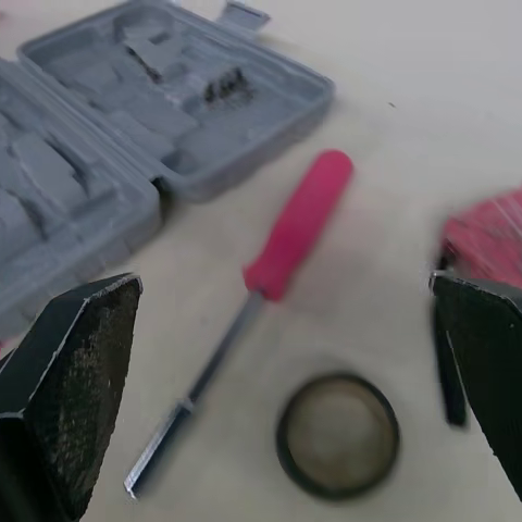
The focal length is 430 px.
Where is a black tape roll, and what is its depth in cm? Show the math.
Position in the image: (338, 435)
Edge pixels: (294, 481), (382, 393)
Span in the image = sqrt((382 - 294)^2 + (481 - 393)^2) = 124 px
Real span: about 4.7 cm
Depth = focal length * real span / span in the image = 430 * 4.7 / 124 = 16.3 cm
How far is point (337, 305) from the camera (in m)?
0.191
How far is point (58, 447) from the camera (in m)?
0.060
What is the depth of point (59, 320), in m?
0.068
